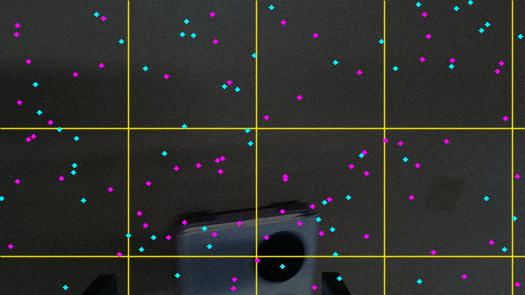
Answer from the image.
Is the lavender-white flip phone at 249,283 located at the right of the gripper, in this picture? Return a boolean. true
